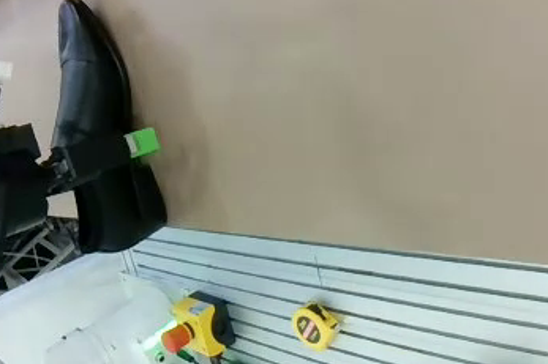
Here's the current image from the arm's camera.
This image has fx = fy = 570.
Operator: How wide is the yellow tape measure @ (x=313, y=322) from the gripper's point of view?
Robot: ~5.7 cm
